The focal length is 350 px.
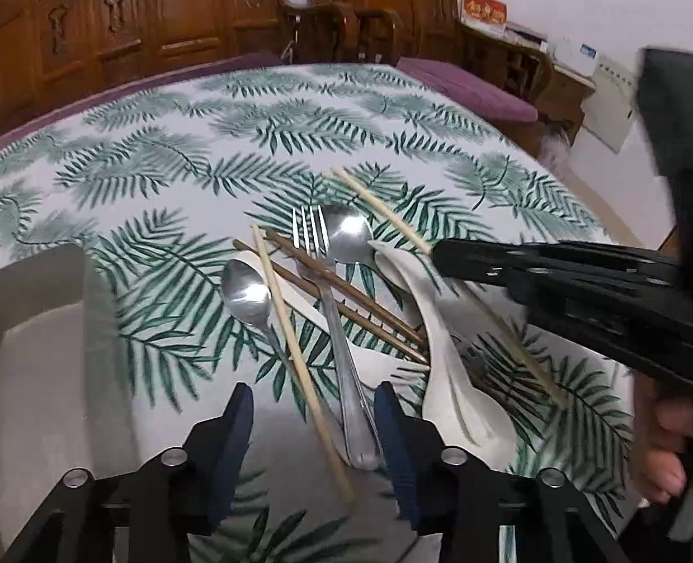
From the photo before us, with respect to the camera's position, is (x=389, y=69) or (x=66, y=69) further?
(x=66, y=69)

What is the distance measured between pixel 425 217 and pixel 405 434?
0.24 metres

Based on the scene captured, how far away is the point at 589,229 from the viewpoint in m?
0.34

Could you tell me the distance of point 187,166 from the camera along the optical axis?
31.3 centimetres

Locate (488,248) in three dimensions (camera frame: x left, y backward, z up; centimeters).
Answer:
(-6.5, -14.8, 1.6)

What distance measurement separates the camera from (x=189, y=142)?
34.7 cm

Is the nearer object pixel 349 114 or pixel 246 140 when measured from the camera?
pixel 246 140

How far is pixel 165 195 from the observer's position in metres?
0.28

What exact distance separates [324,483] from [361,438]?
31mm

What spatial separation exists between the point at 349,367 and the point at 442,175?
0.25m

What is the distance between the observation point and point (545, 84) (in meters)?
0.96

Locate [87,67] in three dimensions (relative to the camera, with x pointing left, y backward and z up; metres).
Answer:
(0.850, -0.751, 0.762)

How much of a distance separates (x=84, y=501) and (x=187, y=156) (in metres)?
0.36

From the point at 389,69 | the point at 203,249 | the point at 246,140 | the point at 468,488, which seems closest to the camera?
the point at 468,488

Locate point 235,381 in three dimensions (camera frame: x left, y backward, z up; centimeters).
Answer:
(6.1, -17.8, -5.5)

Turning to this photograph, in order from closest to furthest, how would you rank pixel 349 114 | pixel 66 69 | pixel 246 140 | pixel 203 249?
pixel 203 249
pixel 246 140
pixel 349 114
pixel 66 69

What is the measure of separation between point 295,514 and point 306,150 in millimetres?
331

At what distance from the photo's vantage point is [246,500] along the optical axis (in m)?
0.14

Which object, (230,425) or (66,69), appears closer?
(230,425)

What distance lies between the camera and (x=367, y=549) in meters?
0.13

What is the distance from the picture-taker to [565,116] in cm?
127.1

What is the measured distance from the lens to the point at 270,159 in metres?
0.33

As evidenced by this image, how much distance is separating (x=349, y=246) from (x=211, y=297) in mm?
102
